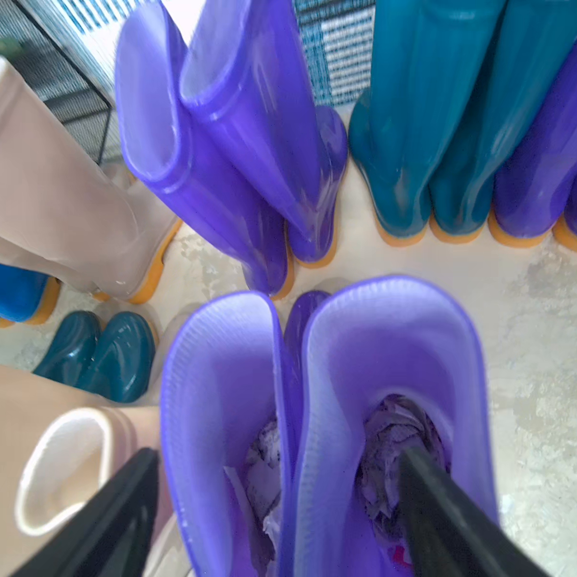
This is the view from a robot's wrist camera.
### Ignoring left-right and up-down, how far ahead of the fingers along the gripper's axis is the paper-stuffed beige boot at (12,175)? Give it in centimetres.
25.0 cm

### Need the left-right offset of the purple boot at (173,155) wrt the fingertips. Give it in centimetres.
left by 6.2 cm

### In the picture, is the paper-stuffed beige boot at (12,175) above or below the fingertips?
above

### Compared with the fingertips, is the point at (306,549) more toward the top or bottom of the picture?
bottom

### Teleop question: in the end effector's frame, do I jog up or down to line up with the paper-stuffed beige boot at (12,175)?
up

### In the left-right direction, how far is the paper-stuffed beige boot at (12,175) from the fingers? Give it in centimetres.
left by 25.1 cm

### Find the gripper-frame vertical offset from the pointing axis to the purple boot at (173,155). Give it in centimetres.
up by 6.8 cm

